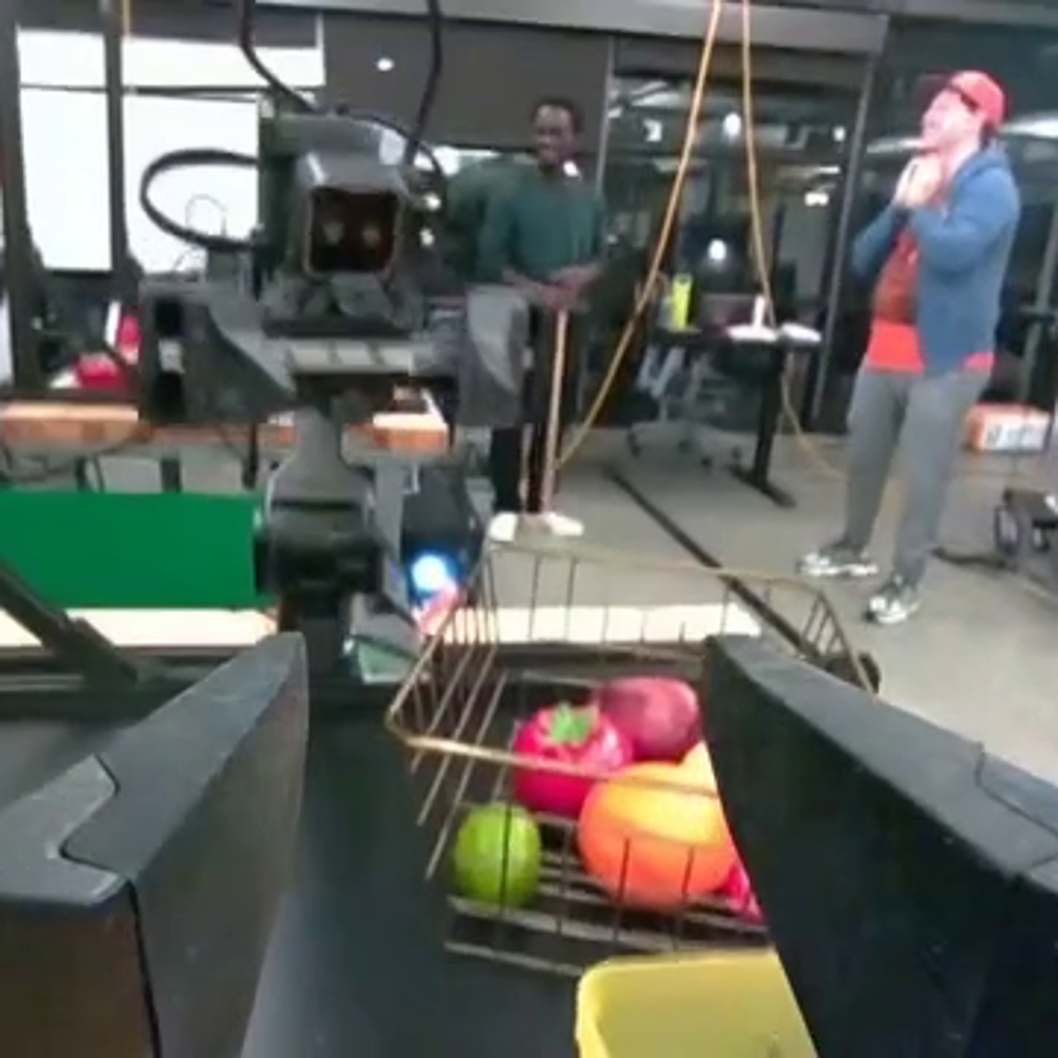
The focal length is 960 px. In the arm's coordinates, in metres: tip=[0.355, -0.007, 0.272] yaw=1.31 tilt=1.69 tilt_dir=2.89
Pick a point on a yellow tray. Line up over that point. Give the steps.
Yellow tray: at (662, 1003)
Where the gripper would land: below the image
Offset right in the image: about 0.086 m
Offset up in the image: about 0.207 m
Image right, in the arm's axes = (cos(yaw), sin(yaw)) = (cos(1.31), sin(1.31)) = (0.258, 0.966)
Image up, in the arm's axes = (-sin(yaw), cos(yaw)) = (-0.966, 0.258)
Move = offset right * image right + offset up * image up = 0.086 * (0.258, 0.966) + 0.207 * (-0.966, 0.258) = (-0.178, 0.136) m
Goal = tip + move = (0.355, -0.007) + (-0.178, 0.136) = (0.177, 0.129) m
Length of the move = sqrt((-0.178)^2 + 0.136^2) = 0.224 m
Lined up to begin with (within 0.02 m)? 0.224 >= 0.02, so no
